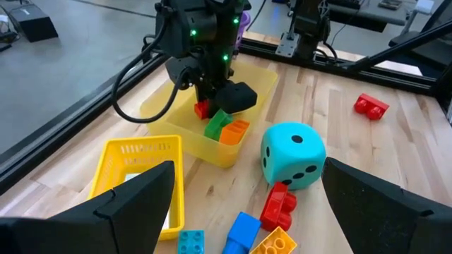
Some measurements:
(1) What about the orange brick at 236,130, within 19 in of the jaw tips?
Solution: yes
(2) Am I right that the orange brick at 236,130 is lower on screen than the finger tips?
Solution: no
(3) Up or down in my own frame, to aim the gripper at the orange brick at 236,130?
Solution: down
